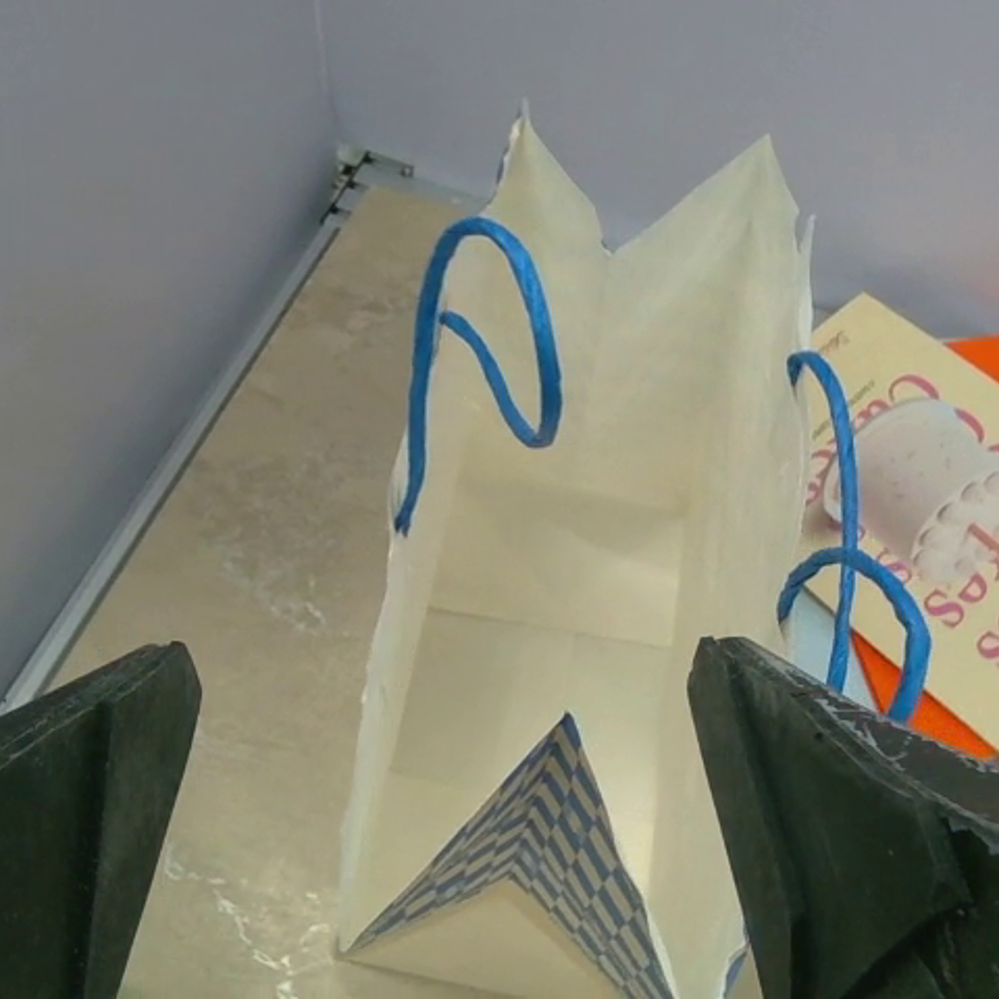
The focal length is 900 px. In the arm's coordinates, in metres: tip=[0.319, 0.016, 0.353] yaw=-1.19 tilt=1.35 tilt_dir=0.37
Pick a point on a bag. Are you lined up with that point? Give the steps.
Bag: at (594, 546)
Where the gripper would land, going straight down: (443, 897)
Offset right in the image ~ 0.083 m
Offset up in the image ~ 0.195 m
Image right, in the arm's axes = (cos(yaw), sin(yaw)) = (cos(-1.19), sin(-1.19)) = (0.372, -0.928)
Image up, in the arm's axes = (-sin(yaw), cos(yaw)) = (0.928, 0.372)
Move = offset right * image right + offset up * image up = 0.083 * (0.372, -0.928) + 0.195 * (0.928, 0.372) = (0.212, -0.004) m
New position = tip + move = (0.319, 0.016) + (0.212, -0.004) = (0.531, 0.012) m
Distance to move = sqrt(0.212**2 + (-0.004)**2) = 0.212 m
Lined up (within 0.02 m)? 0.212 >= 0.02, so no
